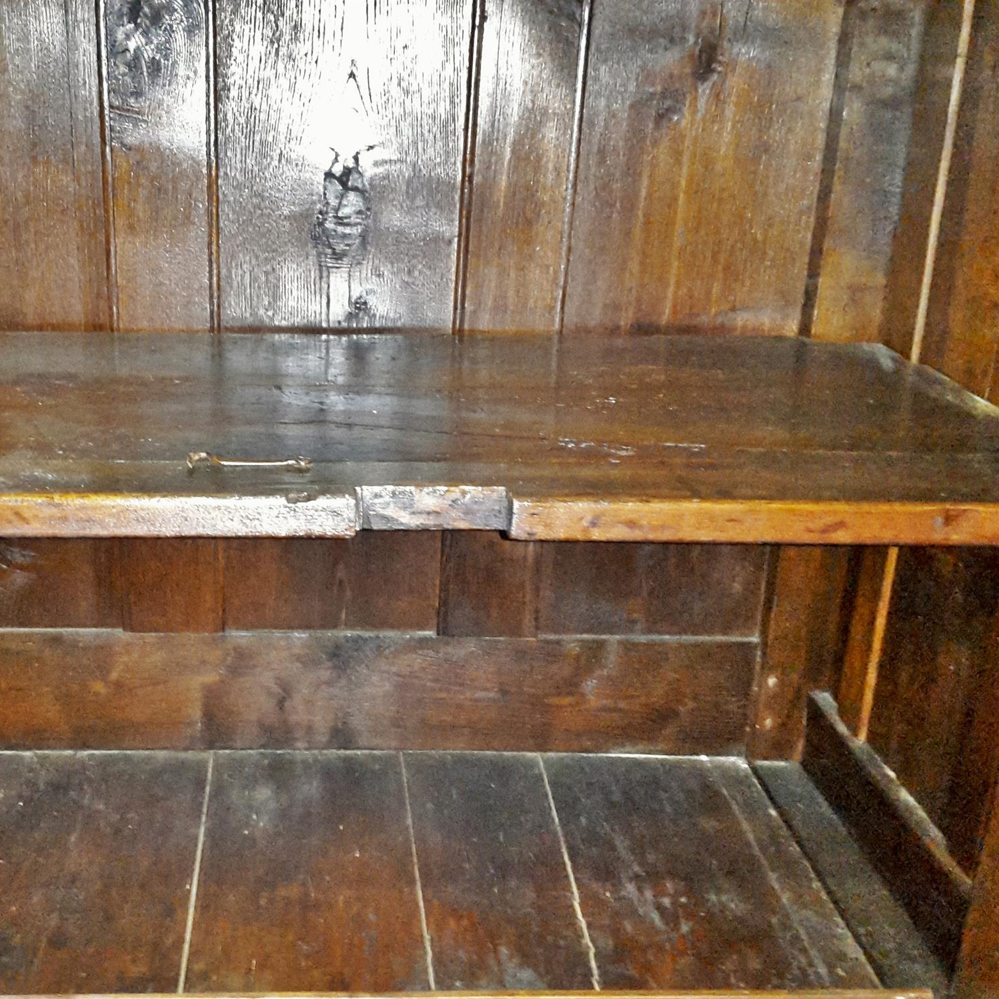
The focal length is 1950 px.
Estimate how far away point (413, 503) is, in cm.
121.2
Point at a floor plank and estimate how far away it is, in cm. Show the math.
Location: (693, 880)
Endpoints: (544, 760), (872, 984)
Apparent size = sqrt((872 - 544)^2 + (984 - 760)^2) = 397 px
Actual size: about 31.0 cm
Depth = focal length * actual size / apparent size = 1950 * 31.0 / 397 = 152.3 cm
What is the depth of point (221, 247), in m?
1.530
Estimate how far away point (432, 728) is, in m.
1.679
